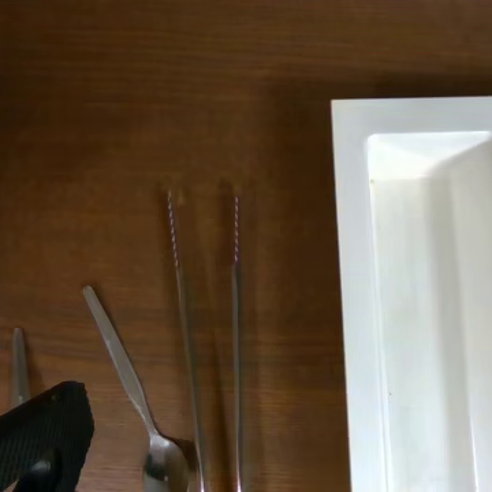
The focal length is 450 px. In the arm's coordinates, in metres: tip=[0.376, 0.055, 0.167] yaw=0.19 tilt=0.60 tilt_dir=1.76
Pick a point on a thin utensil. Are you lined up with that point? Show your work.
Thin utensil: pixel (172, 219)
Spot straight below the gripper: (301, 344)
Offset right in the picture ≈ -0.080 m
Offset up in the picture ≈ 0.076 m
Picture right, in the arm's axes = (cos(yaw), sin(yaw)) = (cos(0.19), sin(0.19)) = (0.982, 0.189)
Picture up, in the arm's axes = (-sin(yaw), cos(yaw)) = (-0.189, 0.982)
Move = offset right × picture right + offset up × picture up = -0.080 × (0.982, 0.189) + 0.076 × (-0.189, 0.982) = (-0.093, 0.060) m
New position = tip + move = (0.376, 0.055) + (-0.093, 0.060) = (0.283, 0.115) m
Distance to move = √((-0.093)² + 0.060²) = 0.111 m
Lined up (within 0.02 m)? 0.111 ≥ 0.02, so no
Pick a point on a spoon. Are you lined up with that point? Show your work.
Spoon: pixel (172, 470)
Spot straight below the gripper: (301, 344)
Offset right in the picture ≈ -0.074 m
Offset up in the picture ≈ -0.072 m
Picture right, in the arm's axes = (cos(yaw), sin(yaw)) = (cos(0.19), sin(0.19)) = (0.982, 0.189)
Picture up, in the arm's axes = (-sin(yaw), cos(yaw)) = (-0.189, 0.982)
Move = offset right × picture right + offset up × picture up = -0.074 × (0.982, 0.189) + (-0.072) × (-0.189, 0.982) = (-0.059, -0.085) m
New position = tip + move = (0.376, 0.055) + (-0.059, -0.085) = (0.317, -0.030) m
Distance to move = √((-0.059)² + (-0.085)²) = 0.103 m
Lined up (within 0.02 m)? 0.103 ≥ 0.02, so no
